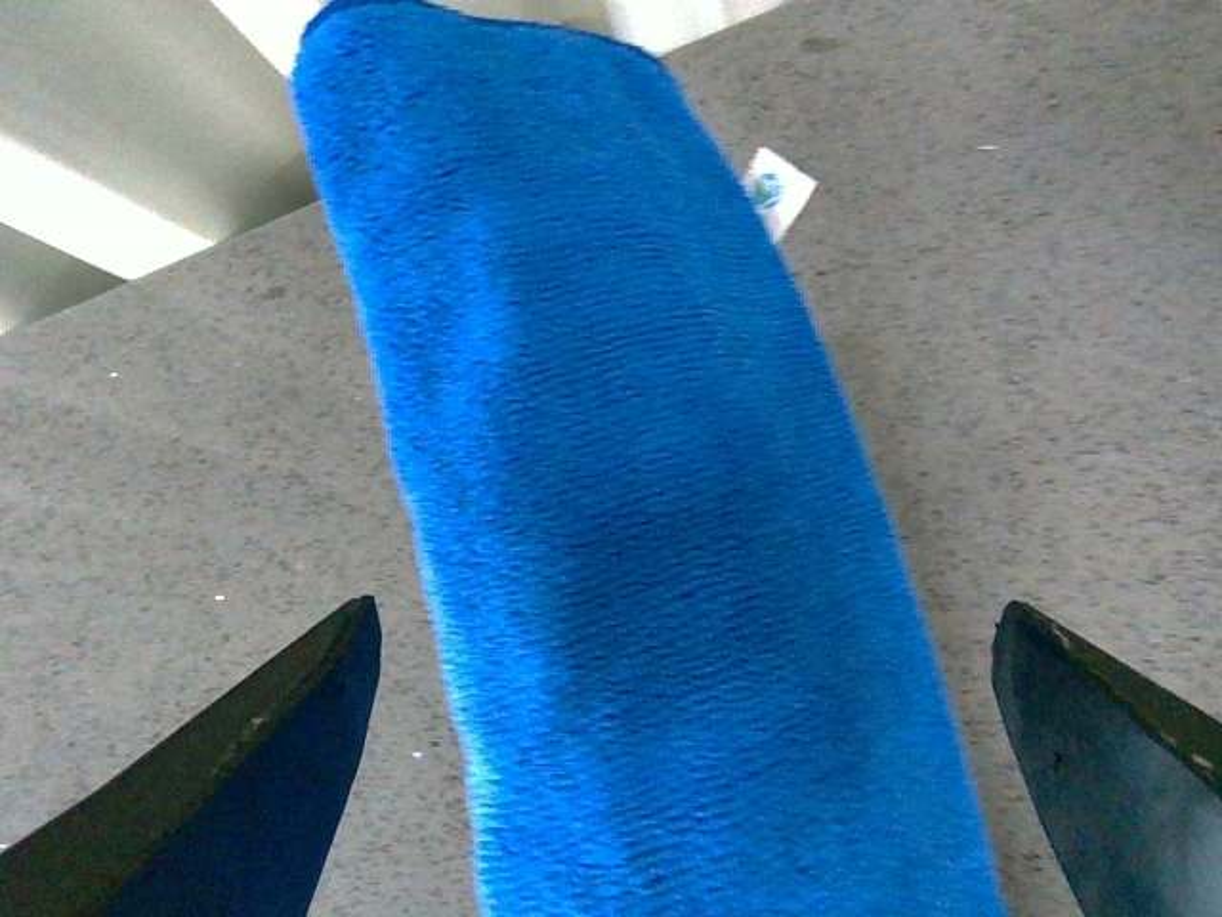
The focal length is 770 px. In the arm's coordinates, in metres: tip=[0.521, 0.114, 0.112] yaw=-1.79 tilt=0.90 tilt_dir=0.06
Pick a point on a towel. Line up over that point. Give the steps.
Towel: at (631, 514)
Where the gripper would land: (724, 655)
Gap right in the picture ~ -0.015 m
Gap up in the picture ~ 0.025 m
Picture right, in the arm's axes = (cos(yaw), sin(yaw)) = (cos(-1.79), sin(-1.79)) = (-0.217, -0.976)
Picture up, in the arm's axes = (-sin(yaw), cos(yaw)) = (0.976, -0.217)
Move = gap right * picture right + gap up * picture up = -0.015 * (-0.217, -0.976) + 0.025 * (0.976, -0.217) = (0.028, 0.009) m
Target = tip + move = (0.521, 0.114) + (0.028, 0.009) = (0.549, 0.123) m
Distance to move = sqrt(0.028**2 + 0.009**2) = 0.029 m
Lined up to begin with (within 0.02 m)? 0.029 >= 0.02, so no
